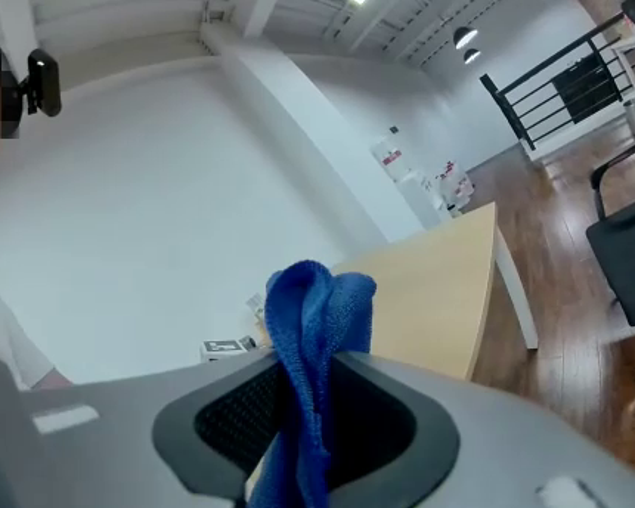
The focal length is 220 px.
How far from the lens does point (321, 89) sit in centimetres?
209.0

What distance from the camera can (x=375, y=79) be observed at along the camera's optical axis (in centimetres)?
289.4

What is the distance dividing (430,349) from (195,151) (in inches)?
58.82

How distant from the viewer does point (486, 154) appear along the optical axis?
14.842 feet

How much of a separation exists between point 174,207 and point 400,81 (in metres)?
4.537

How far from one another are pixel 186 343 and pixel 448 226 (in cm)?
124.6

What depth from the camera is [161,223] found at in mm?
1005

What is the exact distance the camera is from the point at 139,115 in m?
1.027

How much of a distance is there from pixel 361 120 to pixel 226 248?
2.128 m

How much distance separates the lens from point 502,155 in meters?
3.148

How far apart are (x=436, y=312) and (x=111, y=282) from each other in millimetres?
1283

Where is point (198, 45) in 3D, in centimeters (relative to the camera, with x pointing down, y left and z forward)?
(-172.0, 97.8, 126.7)

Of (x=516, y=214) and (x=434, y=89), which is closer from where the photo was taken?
(x=516, y=214)

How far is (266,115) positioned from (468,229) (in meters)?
1.486

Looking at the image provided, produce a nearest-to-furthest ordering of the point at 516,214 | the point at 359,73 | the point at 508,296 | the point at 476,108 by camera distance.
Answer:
the point at 508,296 < the point at 516,214 < the point at 359,73 < the point at 476,108

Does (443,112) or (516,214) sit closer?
(516,214)

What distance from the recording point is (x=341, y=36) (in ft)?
7.859

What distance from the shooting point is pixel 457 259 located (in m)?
0.584

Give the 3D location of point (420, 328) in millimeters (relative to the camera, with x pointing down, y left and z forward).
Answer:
(170, -232, 472)

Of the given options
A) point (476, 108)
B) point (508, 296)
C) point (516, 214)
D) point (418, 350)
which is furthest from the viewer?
point (476, 108)

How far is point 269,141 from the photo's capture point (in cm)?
148.8

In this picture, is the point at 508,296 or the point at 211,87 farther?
the point at 211,87

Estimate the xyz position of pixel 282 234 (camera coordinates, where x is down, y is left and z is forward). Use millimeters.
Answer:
(-123, 214, 1362)
